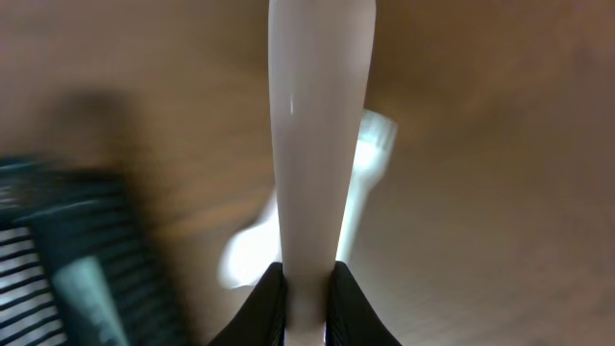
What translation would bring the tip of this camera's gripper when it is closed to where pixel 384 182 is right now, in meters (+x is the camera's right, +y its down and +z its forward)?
(0.066, -0.026, 0.163)

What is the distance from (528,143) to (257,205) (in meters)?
0.226

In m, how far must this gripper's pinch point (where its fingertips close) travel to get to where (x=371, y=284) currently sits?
0.182

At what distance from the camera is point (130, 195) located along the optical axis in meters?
0.283

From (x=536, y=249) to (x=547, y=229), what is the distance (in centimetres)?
1.8

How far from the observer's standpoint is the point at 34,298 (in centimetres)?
25.6

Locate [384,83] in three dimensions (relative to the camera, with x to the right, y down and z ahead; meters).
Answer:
(0.067, -0.074, 0.259)

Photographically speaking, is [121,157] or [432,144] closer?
[432,144]

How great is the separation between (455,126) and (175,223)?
25.4 centimetres

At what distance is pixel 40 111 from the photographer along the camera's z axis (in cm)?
29.7

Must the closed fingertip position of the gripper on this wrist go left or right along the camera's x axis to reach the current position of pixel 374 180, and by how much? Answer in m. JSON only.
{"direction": "right", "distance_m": 0.058}

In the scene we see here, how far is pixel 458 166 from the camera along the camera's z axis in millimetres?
251

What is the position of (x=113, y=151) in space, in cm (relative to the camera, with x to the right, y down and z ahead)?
(-17.7, -1.9, 28.7)

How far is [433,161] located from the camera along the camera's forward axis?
253 mm

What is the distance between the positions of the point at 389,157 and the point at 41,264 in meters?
0.315

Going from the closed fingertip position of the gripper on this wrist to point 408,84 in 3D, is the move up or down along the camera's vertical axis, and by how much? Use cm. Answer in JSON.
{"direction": "up", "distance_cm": 10.7}

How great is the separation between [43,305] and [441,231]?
0.337 meters

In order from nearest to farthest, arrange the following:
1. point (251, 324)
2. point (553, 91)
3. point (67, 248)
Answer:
1. point (251, 324)
2. point (553, 91)
3. point (67, 248)

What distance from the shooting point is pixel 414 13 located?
257mm

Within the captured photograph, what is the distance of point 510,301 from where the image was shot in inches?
9.63

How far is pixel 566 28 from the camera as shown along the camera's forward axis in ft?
0.797

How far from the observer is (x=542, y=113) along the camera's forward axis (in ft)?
0.800

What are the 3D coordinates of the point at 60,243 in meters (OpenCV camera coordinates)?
(-0.222, 0.065, 0.280)

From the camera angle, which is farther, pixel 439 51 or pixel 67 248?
pixel 67 248

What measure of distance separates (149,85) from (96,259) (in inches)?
6.36

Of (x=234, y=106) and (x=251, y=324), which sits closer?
(x=251, y=324)

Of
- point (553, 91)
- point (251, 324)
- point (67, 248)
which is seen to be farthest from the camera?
point (67, 248)
